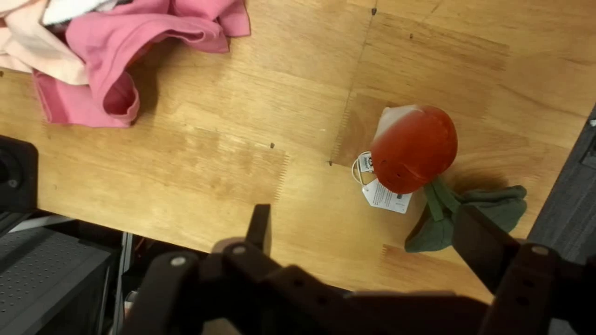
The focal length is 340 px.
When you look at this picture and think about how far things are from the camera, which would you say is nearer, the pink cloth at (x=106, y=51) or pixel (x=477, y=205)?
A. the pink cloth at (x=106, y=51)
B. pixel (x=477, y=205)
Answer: A
